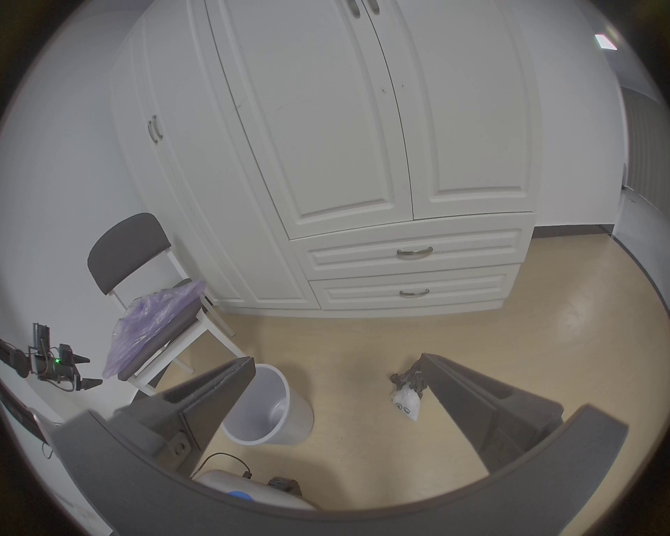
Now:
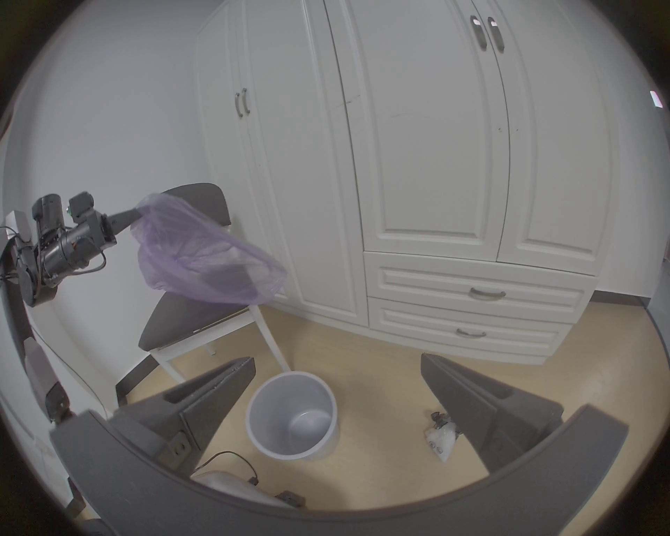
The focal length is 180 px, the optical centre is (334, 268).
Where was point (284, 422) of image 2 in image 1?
[264, 414]
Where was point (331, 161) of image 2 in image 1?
[237, 164]
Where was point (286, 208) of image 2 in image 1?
[214, 217]
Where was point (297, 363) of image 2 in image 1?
[265, 357]
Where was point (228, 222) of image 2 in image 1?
[168, 245]
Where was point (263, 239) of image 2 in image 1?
[204, 252]
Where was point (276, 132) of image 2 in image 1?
[187, 149]
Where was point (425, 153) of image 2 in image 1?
[315, 134]
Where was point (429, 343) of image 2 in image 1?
[380, 310]
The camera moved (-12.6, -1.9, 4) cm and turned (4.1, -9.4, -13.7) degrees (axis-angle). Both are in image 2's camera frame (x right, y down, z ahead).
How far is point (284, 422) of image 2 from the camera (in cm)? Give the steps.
In image 1: (264, 414)
Lens distortion: too large to triangulate
Depth ≈ 47.4 cm
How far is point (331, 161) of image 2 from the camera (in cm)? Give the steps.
In image 1: (237, 164)
Lens distortion: too large to triangulate
Depth ≈ 48.0 cm
